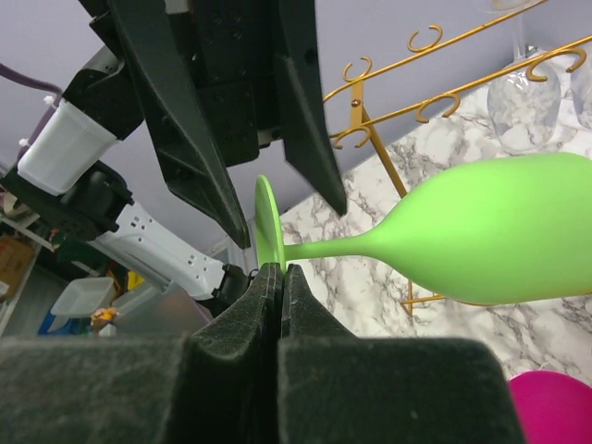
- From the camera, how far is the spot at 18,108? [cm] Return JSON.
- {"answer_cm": 65.2}
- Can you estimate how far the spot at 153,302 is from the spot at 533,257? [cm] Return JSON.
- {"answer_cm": 89.1}
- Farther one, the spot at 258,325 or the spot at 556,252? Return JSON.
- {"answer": "spot at 556,252"}
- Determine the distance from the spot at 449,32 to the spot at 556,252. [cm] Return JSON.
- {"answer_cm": 75.1}
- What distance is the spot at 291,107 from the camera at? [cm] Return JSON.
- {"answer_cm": 18.4}
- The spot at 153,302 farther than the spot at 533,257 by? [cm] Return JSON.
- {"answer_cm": 73.8}
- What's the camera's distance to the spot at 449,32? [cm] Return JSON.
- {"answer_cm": 75.1}
